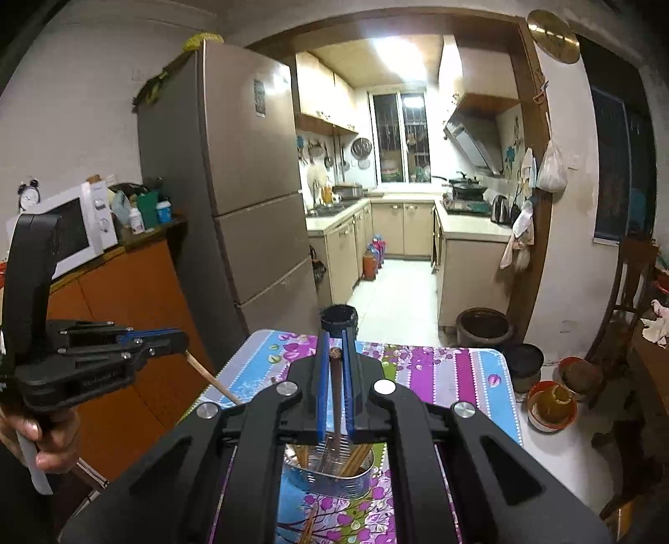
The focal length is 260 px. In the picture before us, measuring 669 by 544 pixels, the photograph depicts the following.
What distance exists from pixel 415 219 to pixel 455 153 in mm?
1061

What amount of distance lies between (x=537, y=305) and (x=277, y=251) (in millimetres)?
1470

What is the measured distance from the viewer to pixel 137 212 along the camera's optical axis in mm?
680

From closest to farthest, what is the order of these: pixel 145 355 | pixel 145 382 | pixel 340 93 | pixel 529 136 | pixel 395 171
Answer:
pixel 145 355 < pixel 145 382 < pixel 529 136 < pixel 340 93 < pixel 395 171

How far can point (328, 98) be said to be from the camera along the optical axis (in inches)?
80.33

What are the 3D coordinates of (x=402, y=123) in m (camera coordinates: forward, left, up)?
(2.953, -0.898, 2.072)

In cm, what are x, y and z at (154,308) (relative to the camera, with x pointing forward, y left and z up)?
(80.5, 70.6, -12.2)

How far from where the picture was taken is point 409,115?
2.871 metres

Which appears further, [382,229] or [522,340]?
[382,229]

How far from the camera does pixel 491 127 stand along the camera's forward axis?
1.553 meters

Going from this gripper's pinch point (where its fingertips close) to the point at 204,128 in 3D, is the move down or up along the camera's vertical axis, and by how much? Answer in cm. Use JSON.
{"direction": "up", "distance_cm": 54.1}

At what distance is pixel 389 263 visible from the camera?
3.182 metres

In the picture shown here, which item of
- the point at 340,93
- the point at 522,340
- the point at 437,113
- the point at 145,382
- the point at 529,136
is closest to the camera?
the point at 145,382

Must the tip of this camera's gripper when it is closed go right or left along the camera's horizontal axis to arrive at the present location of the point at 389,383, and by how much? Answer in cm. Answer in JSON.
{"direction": "right", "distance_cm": 1.7}

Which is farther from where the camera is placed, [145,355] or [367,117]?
[367,117]

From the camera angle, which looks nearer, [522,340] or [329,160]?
[522,340]

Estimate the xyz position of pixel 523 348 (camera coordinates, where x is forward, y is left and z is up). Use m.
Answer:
(1.234, -1.155, -0.444)

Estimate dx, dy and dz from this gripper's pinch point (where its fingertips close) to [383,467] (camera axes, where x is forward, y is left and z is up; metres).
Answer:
(0.251, -0.087, -0.322)

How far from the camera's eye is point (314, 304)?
1515 millimetres

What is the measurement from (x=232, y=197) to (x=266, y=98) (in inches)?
19.51

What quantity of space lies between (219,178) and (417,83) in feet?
10.383

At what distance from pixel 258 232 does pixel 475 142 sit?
5.943 feet

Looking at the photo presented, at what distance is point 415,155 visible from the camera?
10.251 ft

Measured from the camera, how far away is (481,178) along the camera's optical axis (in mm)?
2177

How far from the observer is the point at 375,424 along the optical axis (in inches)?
2.67

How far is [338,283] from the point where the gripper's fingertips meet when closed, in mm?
1973

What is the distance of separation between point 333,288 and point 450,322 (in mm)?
934
